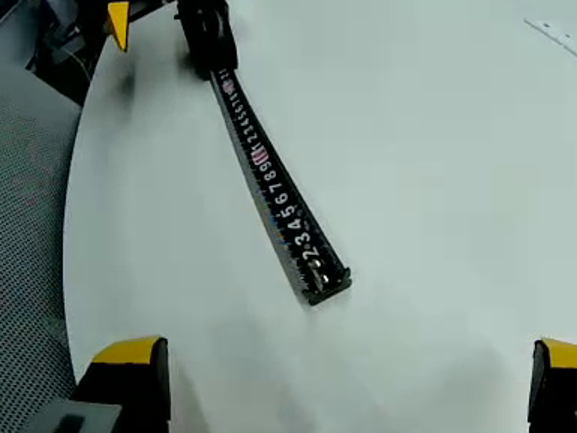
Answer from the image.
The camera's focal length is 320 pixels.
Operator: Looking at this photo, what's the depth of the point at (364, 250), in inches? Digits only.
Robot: 6.6
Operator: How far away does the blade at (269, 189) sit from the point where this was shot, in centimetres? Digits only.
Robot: 19.0
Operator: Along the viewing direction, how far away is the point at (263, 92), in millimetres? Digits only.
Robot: 250
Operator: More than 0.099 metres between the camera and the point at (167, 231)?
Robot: yep
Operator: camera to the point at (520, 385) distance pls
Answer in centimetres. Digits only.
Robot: 11.2
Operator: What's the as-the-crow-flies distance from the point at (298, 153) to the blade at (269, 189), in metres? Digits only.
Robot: 0.037
